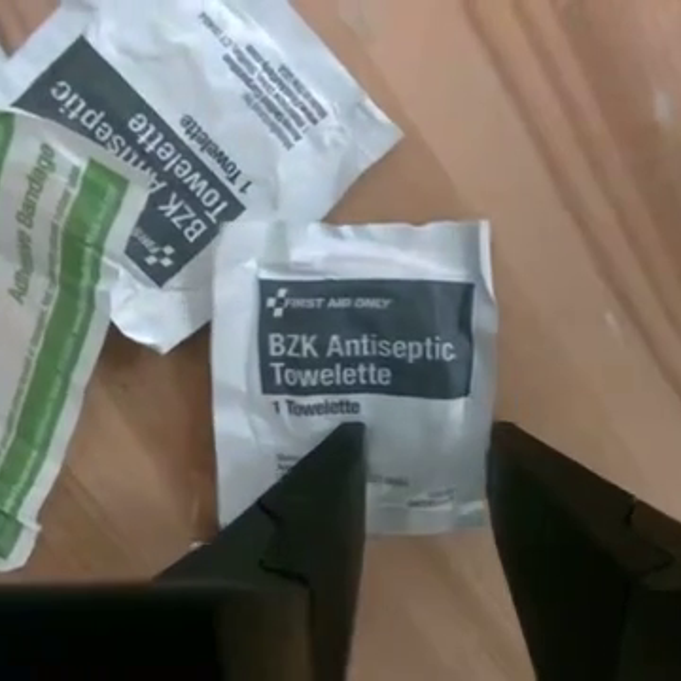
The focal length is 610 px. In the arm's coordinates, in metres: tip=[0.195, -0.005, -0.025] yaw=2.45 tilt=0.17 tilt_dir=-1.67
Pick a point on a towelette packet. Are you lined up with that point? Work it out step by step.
Towelette packet: at (360, 369)
Going straight down, the gripper lands at: (436, 445)
Error right in the picture ≈ -0.013 m
Error up in the picture ≈ 0.014 m
Picture right, in the arm's axes = (cos(yaw), sin(yaw)) = (cos(2.45), sin(2.45)) = (-0.770, 0.638)
Picture up, in the arm's axes = (-sin(yaw), cos(yaw)) = (-0.638, -0.770)
Move = error right × picture right + error up × picture up = -0.013 × (-0.770, 0.638) + 0.014 × (-0.638, -0.770) = (0.001, -0.019) m
New position = tip + move = (0.195, -0.005) + (0.001, -0.019) = (0.196, -0.024) m
Distance to move = √(0.001² + (-0.019)²) = 0.019 m
Lined up (within 0.02 m)? 0.019 < 0.02, so yes
